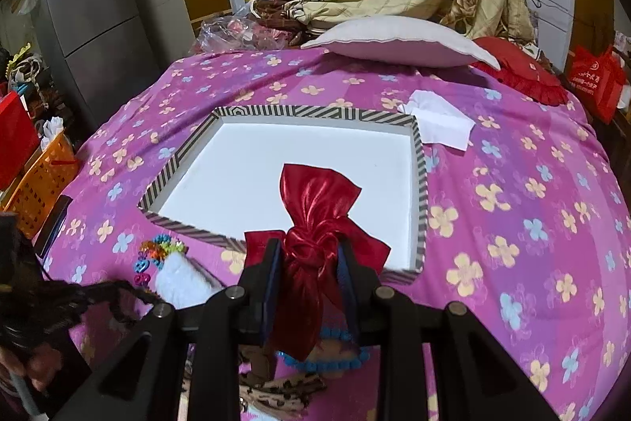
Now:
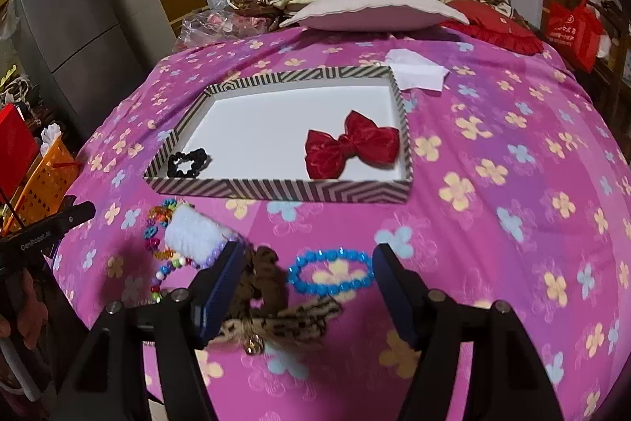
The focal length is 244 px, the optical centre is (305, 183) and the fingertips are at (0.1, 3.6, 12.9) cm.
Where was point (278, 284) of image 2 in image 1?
[267, 359]
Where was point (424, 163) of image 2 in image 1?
[436, 238]
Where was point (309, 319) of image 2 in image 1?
[294, 394]
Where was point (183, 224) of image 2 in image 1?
[175, 276]
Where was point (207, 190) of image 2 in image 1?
[203, 237]
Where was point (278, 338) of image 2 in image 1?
[262, 405]
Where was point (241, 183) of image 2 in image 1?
[238, 242]
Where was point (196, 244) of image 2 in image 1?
[187, 299]
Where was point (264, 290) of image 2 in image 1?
[253, 361]
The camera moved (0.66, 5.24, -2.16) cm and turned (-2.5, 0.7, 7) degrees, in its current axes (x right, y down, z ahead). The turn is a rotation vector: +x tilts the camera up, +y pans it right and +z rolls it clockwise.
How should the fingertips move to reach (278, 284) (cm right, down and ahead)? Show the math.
In image 1: (267, 359)
Lens distortion: too large to triangulate
Depth by eye ~ 18.2 cm
Right of the camera ~ -2.2 cm
Down from the camera ~ 8.1 cm
Offset = (right, down, depth) - fingertips = (-2.2, 8.1, 18.2) - (0.1, 3.6, 12.9) = (-2.3, 4.5, 5.3) cm
Would closing now pinch that exact spot? no
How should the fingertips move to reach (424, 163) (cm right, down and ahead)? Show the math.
In image 1: (436, 238)
Lens distortion: too large to triangulate
Depth by eye ~ 24.6 cm
Right of the camera ~ 13.1 cm
Down from the camera ~ -2.2 cm
Offset = (right, down, depth) - fingertips = (13.1, -2.2, 24.6) - (0.1, 3.6, 12.9) = (13.0, -5.8, 11.7) cm
Would closing now pinch that exact spot? no
